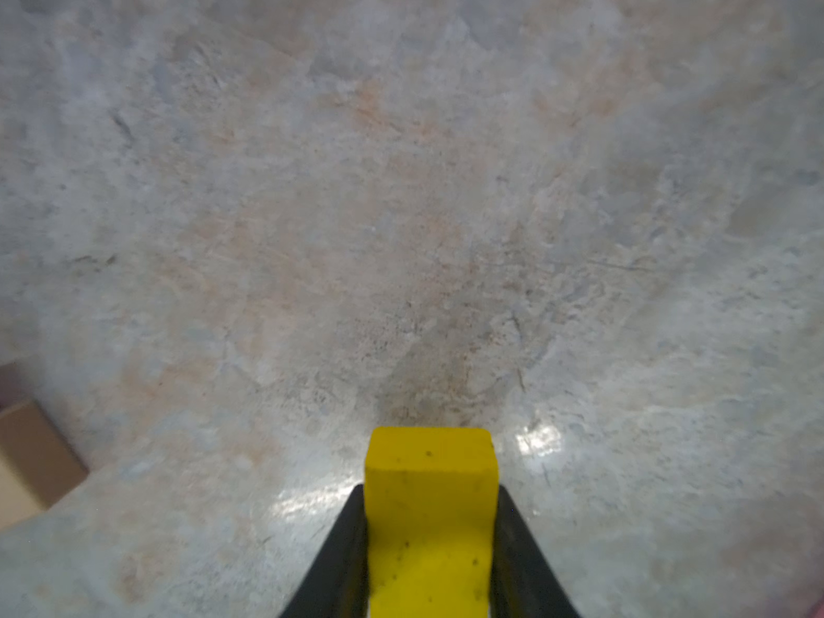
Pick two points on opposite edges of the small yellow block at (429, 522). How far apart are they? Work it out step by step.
Actual span ≈ 2.8 cm
Edge pixels: (368, 522), (494, 524)
Span in the image = sqrt((494 - 368)^2 + (524 - 522)^2) = 126 px
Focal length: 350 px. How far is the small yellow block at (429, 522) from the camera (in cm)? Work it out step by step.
Depth = focal length * actual span / span in the image = 350 * 2.8 / 126 = 7.8 cm
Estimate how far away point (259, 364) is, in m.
0.103
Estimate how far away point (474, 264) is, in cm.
9.5
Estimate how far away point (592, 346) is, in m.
0.101
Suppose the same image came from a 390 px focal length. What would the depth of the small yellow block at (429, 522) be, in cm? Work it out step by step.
Depth = focal length * actual span / span in the image = 390 * 2.8 / 126 = 8.7 cm
